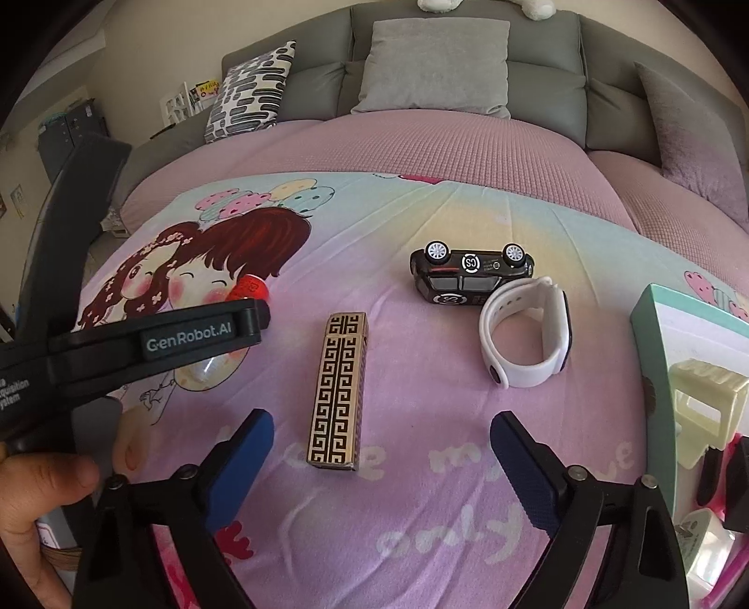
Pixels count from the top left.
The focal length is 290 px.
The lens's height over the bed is 128 millimeters.
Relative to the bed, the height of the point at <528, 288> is 21 millimeters.
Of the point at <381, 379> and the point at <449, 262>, the point at <449, 262> is higher.
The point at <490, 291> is 16 millimeters above the bed.
